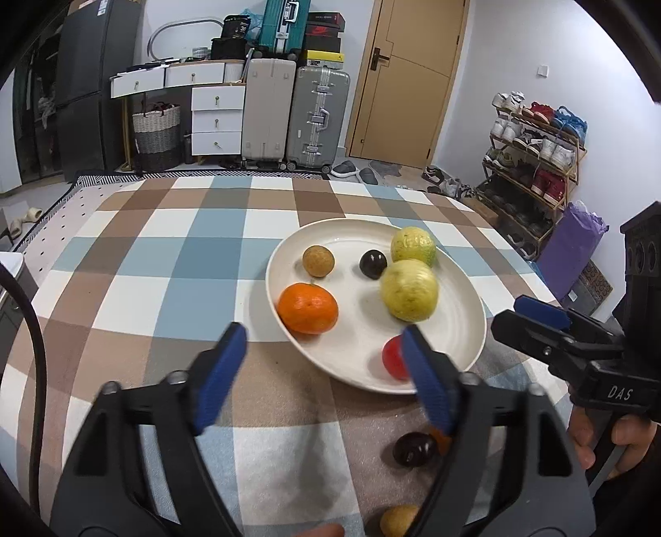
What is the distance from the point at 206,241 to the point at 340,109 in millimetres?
1682

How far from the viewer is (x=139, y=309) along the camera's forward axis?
0.585 feet

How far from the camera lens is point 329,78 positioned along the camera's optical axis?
1.391 m

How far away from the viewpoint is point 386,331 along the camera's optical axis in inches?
8.27

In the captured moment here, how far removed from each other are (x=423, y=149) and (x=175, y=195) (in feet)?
8.945

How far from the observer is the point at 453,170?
2264mm

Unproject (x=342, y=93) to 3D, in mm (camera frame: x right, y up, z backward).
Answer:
(127, 1141, -1486)

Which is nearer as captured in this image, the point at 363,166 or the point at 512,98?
the point at 512,98

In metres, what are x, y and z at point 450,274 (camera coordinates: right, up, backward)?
(0.142, -0.017, -0.262)

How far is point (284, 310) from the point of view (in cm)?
17.7

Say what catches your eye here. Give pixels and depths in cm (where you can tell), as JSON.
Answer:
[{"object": "small tan fruit", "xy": [399, 521]}, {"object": "yellow-green fruit", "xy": [409, 291], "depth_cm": 20.0}, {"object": "white plate", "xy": [467, 289], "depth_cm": 23.8}, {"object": "shoe rack", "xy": [533, 157]}, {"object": "dark fruit", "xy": [373, 264], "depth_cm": 25.0}, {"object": "orange", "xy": [308, 308], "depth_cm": 17.2}]

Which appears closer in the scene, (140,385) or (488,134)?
(140,385)

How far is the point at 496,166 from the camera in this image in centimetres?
142.9

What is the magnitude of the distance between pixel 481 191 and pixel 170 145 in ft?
7.591

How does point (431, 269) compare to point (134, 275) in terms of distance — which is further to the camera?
point (431, 269)

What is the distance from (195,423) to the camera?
0.054 m

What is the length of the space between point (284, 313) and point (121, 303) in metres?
0.157

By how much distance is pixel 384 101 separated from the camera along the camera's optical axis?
2.042 metres
